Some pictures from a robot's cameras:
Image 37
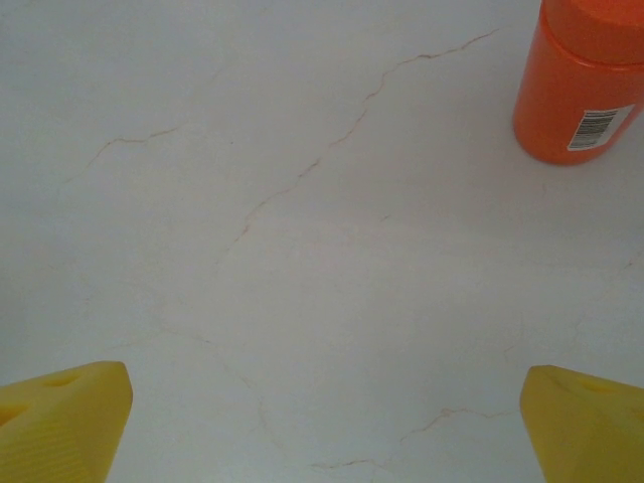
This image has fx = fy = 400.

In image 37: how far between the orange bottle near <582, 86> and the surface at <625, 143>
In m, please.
That's roughly 0.085m.
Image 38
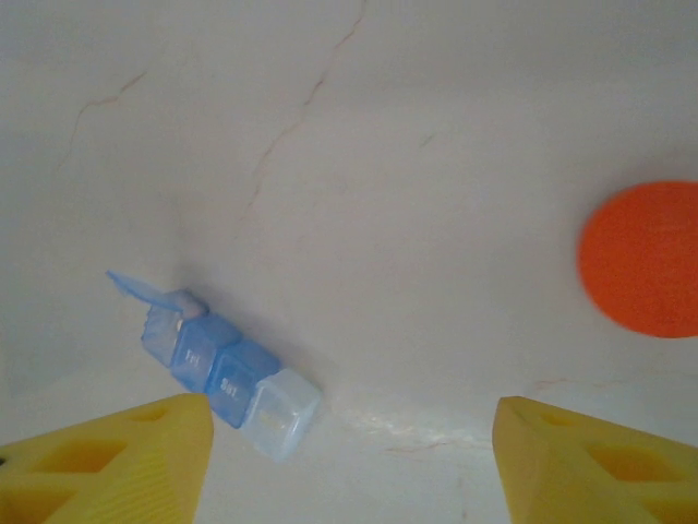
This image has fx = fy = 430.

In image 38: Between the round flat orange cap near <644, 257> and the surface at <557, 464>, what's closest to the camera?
The surface at <557, 464>, I think.
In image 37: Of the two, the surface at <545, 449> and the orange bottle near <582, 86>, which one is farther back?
My answer is the orange bottle near <582, 86>.
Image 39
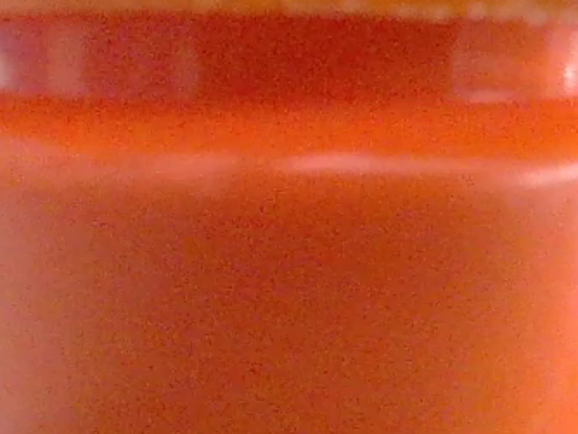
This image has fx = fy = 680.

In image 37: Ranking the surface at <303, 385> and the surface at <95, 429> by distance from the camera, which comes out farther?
Looks like the surface at <303, 385>.
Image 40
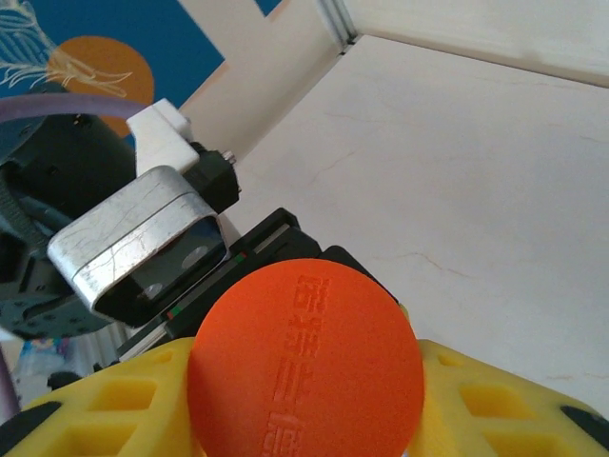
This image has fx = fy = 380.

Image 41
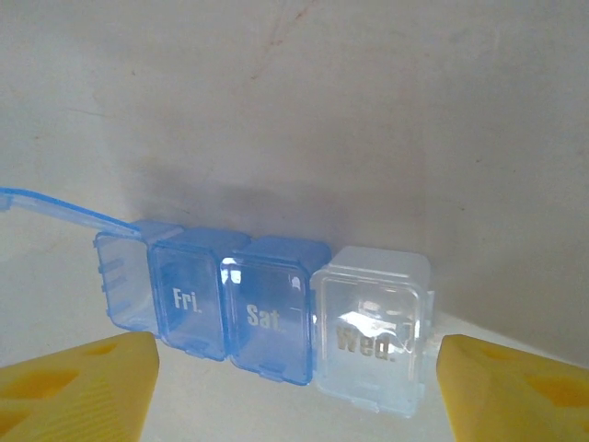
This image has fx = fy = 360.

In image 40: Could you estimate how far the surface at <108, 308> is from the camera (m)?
It's about 0.101m away.
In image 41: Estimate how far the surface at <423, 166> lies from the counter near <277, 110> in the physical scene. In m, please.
Estimated: 0.046m.
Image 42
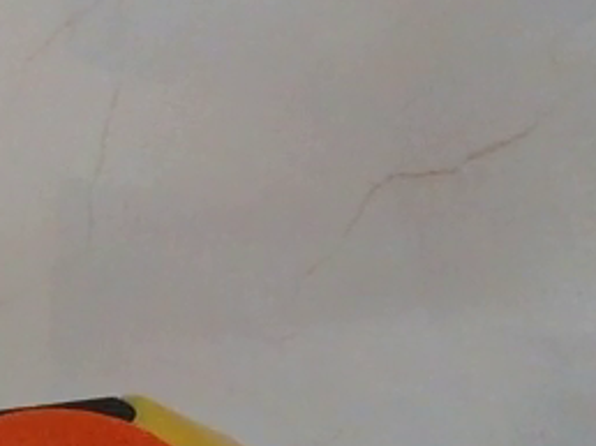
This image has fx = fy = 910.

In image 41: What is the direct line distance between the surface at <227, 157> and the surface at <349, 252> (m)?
About 0.051m.
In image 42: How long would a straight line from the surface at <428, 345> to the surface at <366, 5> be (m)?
0.145m
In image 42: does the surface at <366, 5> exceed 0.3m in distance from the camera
Yes
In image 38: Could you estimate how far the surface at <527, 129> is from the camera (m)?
Close to 0.163m.
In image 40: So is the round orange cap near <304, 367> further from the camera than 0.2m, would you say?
No
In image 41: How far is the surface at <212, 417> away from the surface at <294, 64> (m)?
Somewhere around 0.151m.
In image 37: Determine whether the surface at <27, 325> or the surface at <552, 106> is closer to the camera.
The surface at <552, 106> is in front.
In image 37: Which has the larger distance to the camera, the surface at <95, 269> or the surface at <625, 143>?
The surface at <95, 269>, by depth.
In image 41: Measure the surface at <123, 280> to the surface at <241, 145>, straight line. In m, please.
About 0.063m.
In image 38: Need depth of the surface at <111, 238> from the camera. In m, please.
Depth: 0.291m.
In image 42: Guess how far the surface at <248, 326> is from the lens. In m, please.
0.428m from the camera.
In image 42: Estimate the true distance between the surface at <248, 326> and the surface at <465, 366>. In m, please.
It's about 0.121m.
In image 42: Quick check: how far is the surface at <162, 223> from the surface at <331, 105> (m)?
About 0.128m.
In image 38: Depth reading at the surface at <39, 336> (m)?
About 0.352m.
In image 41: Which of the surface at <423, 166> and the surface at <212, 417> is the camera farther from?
The surface at <212, 417>, I'd say.
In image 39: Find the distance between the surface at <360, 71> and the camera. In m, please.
It's about 0.045m away.
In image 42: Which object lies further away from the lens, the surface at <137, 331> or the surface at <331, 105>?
I'd go with the surface at <137, 331>.
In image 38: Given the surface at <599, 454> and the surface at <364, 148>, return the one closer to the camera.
I'd say the surface at <599, 454>.
